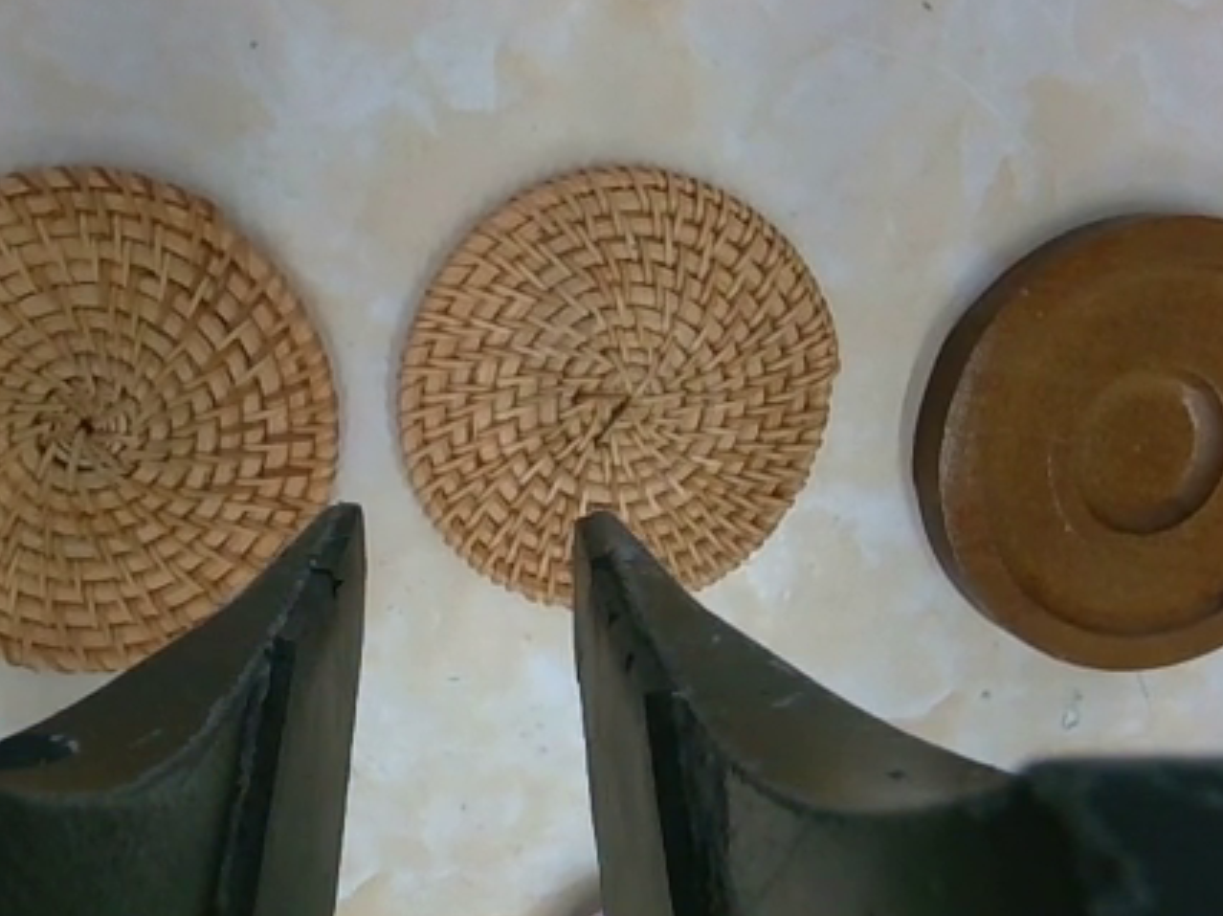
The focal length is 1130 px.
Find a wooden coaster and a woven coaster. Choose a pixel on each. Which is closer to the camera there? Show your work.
Wooden coaster: pixel (1141, 446), depth ≈ 26.5 cm
Woven coaster: pixel (76, 412), depth ≈ 23.5 cm
Depths: 23.5 < 26.5
Answer: woven coaster
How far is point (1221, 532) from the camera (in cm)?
26.8
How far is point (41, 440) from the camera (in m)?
0.236
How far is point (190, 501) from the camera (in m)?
0.241
